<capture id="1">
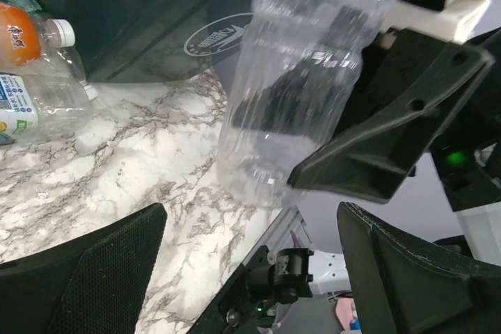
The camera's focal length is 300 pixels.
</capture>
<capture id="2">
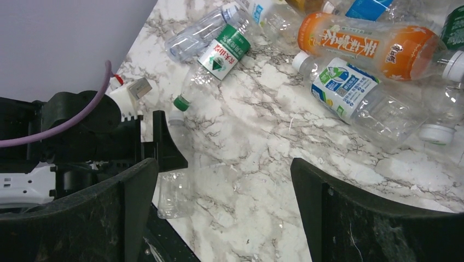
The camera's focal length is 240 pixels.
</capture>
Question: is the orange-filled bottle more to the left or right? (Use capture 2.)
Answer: right

